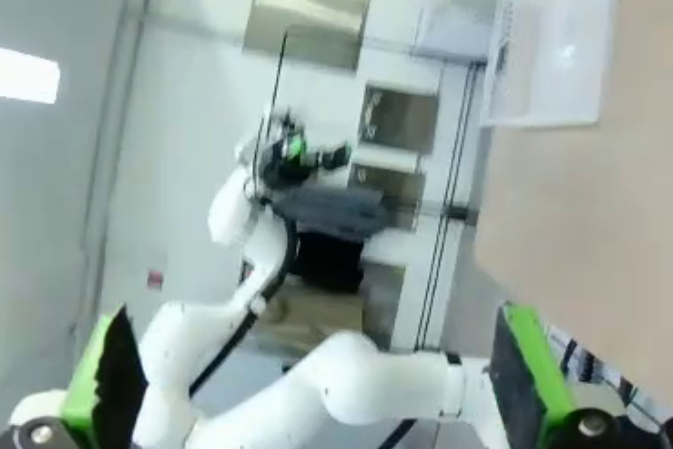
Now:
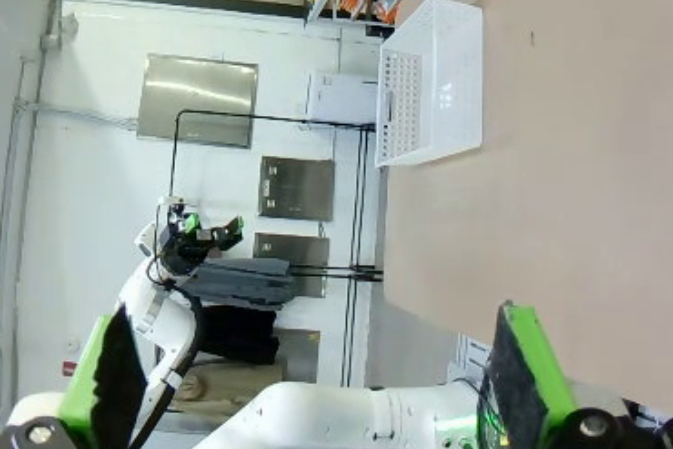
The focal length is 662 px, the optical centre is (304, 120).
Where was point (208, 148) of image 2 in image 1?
[313, 69]
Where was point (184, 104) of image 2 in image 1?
[293, 22]
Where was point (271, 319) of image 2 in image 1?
[359, 249]
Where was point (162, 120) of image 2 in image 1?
[269, 38]
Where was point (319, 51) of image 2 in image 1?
out of view
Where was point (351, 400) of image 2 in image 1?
[421, 374]
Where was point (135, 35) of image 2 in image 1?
out of view
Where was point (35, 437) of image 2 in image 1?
on the gripper
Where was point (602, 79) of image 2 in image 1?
out of view
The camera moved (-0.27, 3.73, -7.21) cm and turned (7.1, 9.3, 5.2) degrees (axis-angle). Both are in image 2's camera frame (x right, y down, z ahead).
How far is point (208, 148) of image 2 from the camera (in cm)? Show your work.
Same point in image 1: (313, 69)
Lens distortion: small
Corrected for the turn = (313, 69) rotated by (-7.1, -9.3, -5.2) degrees = (204, 155)
Parallax in y = 155 - 148 = 7 px, too small to triangulate
Estimated depth ≈ 416.9 cm
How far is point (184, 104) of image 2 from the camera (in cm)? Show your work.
Same point in image 1: (293, 22)
Lens distortion: small
Corrected for the turn = (293, 22) rotated by (-7.1, -9.3, -5.2) degrees = (180, 110)
Parallax in y = 110 - 104 = 6 px, too small to triangulate
Estimated depth ≈ 418.9 cm
